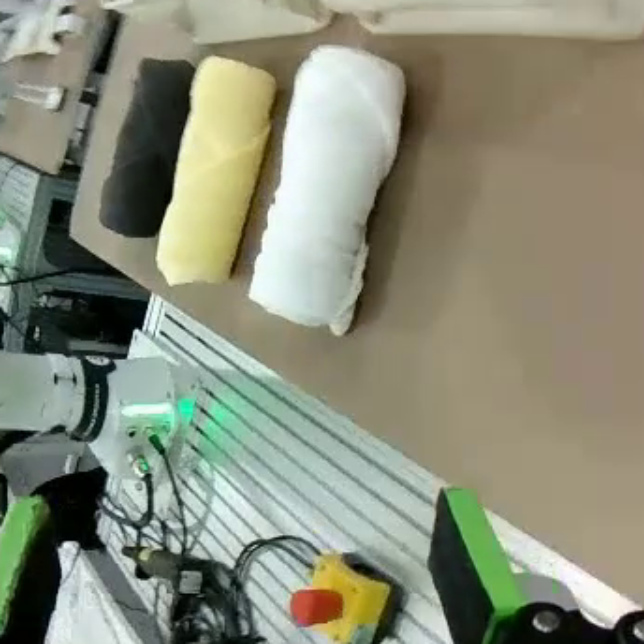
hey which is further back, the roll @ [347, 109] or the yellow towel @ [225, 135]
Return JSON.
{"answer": "yellow towel"}
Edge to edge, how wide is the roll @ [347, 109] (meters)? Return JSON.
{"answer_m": 0.071}
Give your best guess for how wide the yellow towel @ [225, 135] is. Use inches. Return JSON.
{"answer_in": 3.1}
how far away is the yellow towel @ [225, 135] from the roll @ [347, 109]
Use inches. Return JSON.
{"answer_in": 7.0}
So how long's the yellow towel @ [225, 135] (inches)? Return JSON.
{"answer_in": 8.4}
